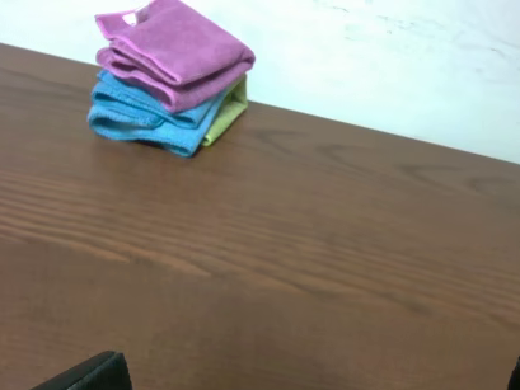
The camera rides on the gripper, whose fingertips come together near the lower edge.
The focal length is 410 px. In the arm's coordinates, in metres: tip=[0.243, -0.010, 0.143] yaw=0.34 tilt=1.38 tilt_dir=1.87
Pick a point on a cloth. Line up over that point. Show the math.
Cloth: at (127, 118)
Going straight down, the gripper lands: below the picture
Error right in the picture ≈ -0.169 m
Error up in the picture ≈ 0.344 m
Picture right, in the arm's axes = (cos(yaw), sin(yaw)) = (cos(0.34), sin(0.34)) = (0.943, 0.333)
Picture up, in the arm's axes = (-sin(yaw), cos(yaw)) = (-0.333, 0.943)
Move = error right × picture right + error up × picture up = -0.169 × (0.943, 0.333) + 0.344 × (-0.333, 0.943) = (-0.274, 0.268) m
Goal = tip + move = (0.243, -0.010) + (-0.274, 0.268) = (-0.031, 0.258) m
Length of the move = √((-0.274)² + 0.268²) = 0.383 m
Lined up already (within 0.02 m)? 0.383 ≥ 0.02, so no
